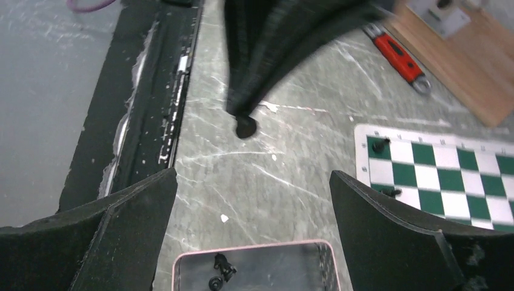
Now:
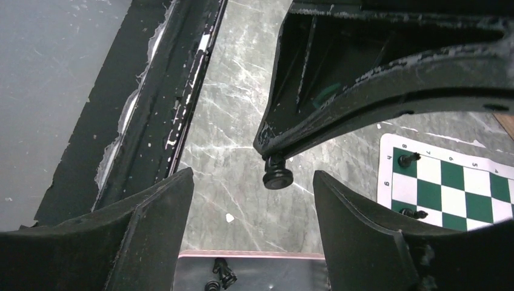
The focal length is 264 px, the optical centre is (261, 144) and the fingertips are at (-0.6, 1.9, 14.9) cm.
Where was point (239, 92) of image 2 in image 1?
[220, 104]
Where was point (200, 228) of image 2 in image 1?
[198, 231]
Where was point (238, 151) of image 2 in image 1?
[225, 157]
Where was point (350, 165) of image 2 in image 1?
[329, 157]
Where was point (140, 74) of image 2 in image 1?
[128, 99]
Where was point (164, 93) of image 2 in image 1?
[152, 114]
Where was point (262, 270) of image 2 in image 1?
[259, 260]
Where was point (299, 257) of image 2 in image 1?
[290, 244]
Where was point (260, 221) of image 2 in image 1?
[253, 217]
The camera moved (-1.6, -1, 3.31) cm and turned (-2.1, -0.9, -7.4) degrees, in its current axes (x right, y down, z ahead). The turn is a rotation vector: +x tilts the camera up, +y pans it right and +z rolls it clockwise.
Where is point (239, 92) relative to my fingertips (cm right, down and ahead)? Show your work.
Same point in image 1: (220, 104)
Lens distortion: small
With the camera's turn undone = (220, 104) rotated by (2.1, 0.9, 7.4) degrees = (230, 89)
Shift in x = 230 - 239 = -9 px, too small to triangulate
Estimated depth ~ 35.8 cm
Right of the camera = (x - centre x) * depth / focal length = (239 - 261) * 35.8 / 264 = -3.0 cm
Down from the camera = (y - centre y) * depth / focal length = (92 - 144) * 35.8 / 264 = -7.1 cm
Offset = (right, down, depth) - fingertips = (-3.0, -7.1, 35.8) - (-0.6, 1.9, 14.9) = (-2.4, -9.0, 20.9) cm
Is that point where the fingertips would close? no
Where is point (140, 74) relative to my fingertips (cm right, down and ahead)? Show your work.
Same point in image 1: (128, 99)
Lens distortion: small
With the camera's turn undone = (128, 99) rotated by (2.1, 0.9, 7.4) degrees = (140, 73)
Shift in y = 73 - 74 = -1 px, too small to triangulate
Estimated depth ~ 33.6 cm
Right of the camera ~ -15.6 cm
Down from the camera ~ -9.0 cm
Offset = (right, down, depth) - fingertips = (-15.6, -9.0, 33.6) - (-0.6, 1.9, 14.9) = (-15.0, -10.9, 18.7) cm
Is that point where the fingertips would close? no
